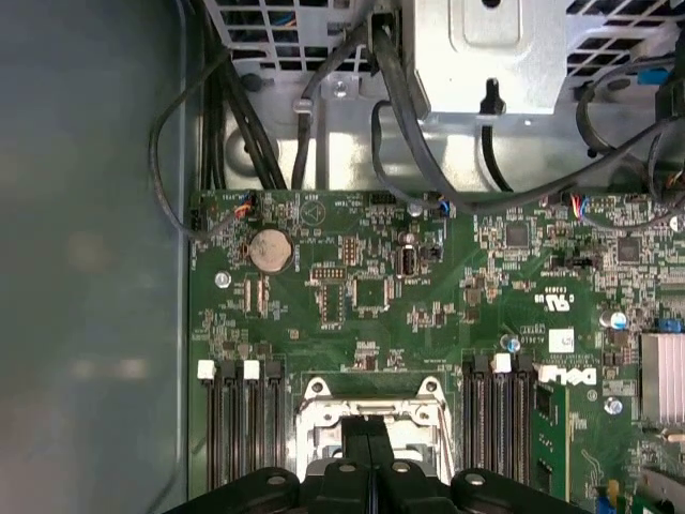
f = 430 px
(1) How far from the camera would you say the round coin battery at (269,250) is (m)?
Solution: 0.203 m
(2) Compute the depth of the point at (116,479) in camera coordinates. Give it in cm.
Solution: 14.1 cm
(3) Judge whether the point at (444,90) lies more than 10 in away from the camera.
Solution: no
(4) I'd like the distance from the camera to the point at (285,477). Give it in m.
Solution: 0.104 m
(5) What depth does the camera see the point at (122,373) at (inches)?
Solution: 5.8 in
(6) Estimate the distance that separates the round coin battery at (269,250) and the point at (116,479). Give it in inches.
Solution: 4.3 in
